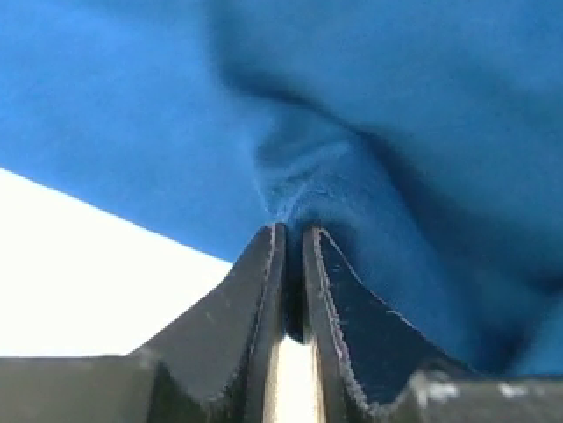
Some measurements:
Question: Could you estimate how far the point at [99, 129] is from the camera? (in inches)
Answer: Roughly 7.7 inches from the viewpoint.

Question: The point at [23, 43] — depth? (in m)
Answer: Estimated at 0.191 meters.

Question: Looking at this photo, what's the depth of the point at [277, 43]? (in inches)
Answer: Its depth is about 6.2 inches.

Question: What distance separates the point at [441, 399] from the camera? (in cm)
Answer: 3.3 centimeters or so.

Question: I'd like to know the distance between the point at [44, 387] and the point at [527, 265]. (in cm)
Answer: They're about 14.8 centimeters apart.

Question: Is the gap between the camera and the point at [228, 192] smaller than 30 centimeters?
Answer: Yes.

